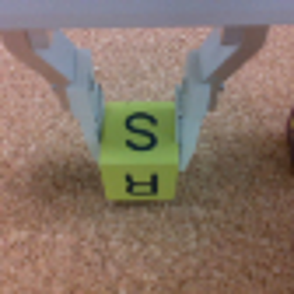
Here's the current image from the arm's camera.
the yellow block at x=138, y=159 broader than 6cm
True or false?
False

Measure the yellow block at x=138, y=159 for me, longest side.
48mm

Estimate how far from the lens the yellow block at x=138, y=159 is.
167mm

